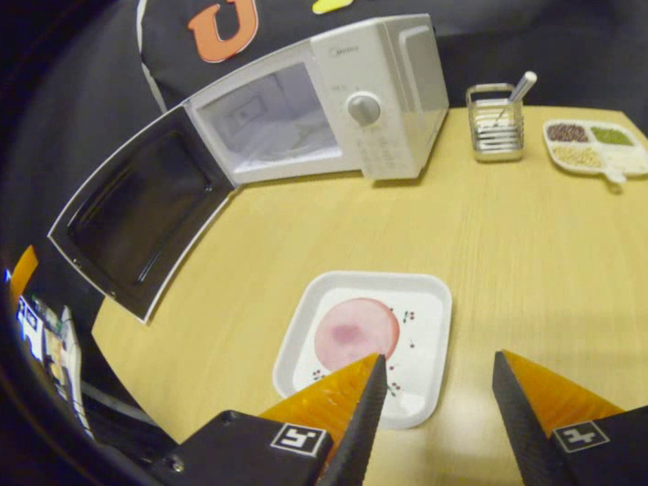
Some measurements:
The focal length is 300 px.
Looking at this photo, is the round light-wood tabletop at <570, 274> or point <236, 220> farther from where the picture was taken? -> Point <236, 220> is farther.
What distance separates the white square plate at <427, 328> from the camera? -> 0.217m or so.
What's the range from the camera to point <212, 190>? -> Close to 0.539m.
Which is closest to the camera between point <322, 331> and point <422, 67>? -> Point <322, 331> is closest.
